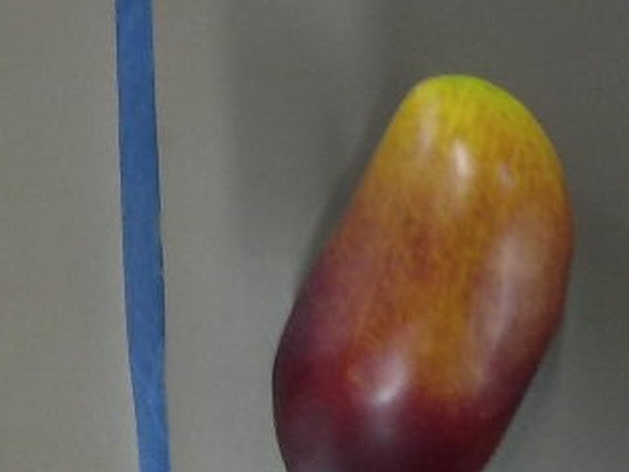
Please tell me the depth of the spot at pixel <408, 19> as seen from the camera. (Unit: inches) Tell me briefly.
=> The distance between the lens and the spot at pixel <408, 19> is 10.6 inches.
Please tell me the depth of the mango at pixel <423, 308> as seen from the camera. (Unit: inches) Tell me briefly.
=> The distance between the lens and the mango at pixel <423, 308> is 9.1 inches.
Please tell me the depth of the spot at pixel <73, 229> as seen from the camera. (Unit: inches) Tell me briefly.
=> The distance between the lens and the spot at pixel <73, 229> is 11.7 inches.
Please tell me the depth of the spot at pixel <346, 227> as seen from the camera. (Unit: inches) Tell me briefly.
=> The distance between the lens and the spot at pixel <346, 227> is 9.6 inches.
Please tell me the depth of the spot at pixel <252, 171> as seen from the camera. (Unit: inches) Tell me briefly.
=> The distance between the lens and the spot at pixel <252, 171> is 11.2 inches.
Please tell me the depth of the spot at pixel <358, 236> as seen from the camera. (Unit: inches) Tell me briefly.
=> The distance between the lens and the spot at pixel <358, 236> is 9.4 inches.
